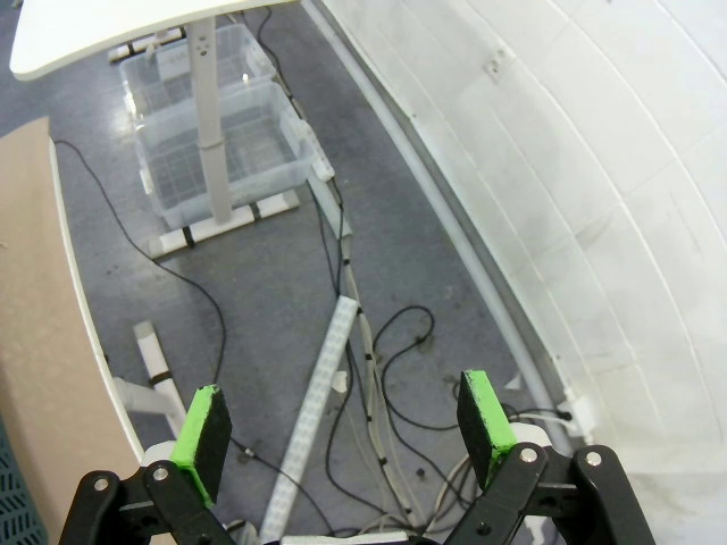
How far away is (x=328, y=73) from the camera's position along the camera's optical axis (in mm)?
1563

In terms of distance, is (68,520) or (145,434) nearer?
(68,520)

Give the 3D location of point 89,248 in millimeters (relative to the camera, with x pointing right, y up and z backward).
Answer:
(-901, 122, -1149)

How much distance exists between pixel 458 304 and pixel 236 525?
0.973 metres

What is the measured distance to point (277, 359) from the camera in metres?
1.178

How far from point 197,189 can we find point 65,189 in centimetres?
52.4

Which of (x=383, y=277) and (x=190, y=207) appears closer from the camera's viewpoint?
(x=190, y=207)

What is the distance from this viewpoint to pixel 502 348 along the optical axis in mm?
1333

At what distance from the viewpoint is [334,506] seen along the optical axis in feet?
3.522

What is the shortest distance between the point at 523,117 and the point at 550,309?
582mm

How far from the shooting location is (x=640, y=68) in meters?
0.632

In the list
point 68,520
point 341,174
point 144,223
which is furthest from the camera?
point 341,174

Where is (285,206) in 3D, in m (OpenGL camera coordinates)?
(-0.252, 0.256, -1.309)

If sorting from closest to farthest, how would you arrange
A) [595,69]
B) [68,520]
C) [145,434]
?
[68,520]
[595,69]
[145,434]

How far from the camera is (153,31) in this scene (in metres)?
0.412

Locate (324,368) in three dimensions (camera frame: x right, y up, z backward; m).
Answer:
(-0.114, -0.242, -1.185)

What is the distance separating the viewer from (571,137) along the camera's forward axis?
34.71 inches

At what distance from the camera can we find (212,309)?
1182 mm

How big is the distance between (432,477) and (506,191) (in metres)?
0.897

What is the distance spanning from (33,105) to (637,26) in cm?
210.9

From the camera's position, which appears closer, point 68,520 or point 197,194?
point 68,520

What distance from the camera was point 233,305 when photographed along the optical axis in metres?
1.198

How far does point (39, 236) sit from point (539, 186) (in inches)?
43.76
